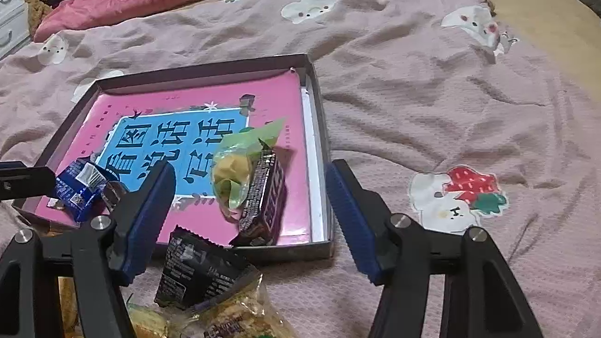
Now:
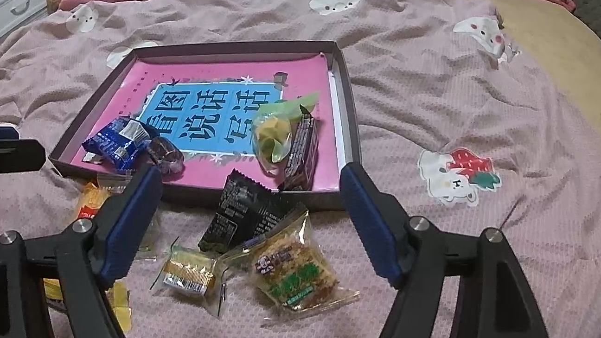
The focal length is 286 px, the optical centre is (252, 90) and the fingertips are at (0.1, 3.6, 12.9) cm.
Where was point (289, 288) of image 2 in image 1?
out of view
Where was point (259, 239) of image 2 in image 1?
[209, 304]
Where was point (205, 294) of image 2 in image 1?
out of view
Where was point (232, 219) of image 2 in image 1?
[179, 281]
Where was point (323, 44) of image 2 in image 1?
[293, 58]
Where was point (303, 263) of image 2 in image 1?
[257, 334]
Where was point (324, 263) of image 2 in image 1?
[286, 329]
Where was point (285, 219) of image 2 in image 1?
[238, 281]
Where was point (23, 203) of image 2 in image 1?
out of view
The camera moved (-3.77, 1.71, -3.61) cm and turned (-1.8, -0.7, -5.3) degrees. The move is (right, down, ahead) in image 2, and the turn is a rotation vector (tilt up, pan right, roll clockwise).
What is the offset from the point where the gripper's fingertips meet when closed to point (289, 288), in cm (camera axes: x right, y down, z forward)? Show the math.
Match in image 1: out of view, so can't triangulate
Depth ≈ 13.9 cm
Right of the camera ≈ 2.2 cm
Down from the camera ≈ 11.7 cm
Offset = (right, down, depth) - fingertips = (2.2, 11.7, 13.9) - (0.1, 3.6, 12.9) = (2.1, 8.1, 1.0) cm
Is that point where the fingertips would close? no
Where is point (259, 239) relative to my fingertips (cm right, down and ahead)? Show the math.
Match in image 1: (209, 304)
Lens distortion: too large to triangulate
Depth ≈ 16.6 cm
Right of the camera ≈ 0.4 cm
Down from the camera ≈ 9.6 cm
Offset = (right, down, depth) - fingertips = (0.4, 9.6, 16.6) - (0.1, 3.6, 12.9) = (0.3, 6.0, 3.7) cm
Is that point where the fingertips would close? no
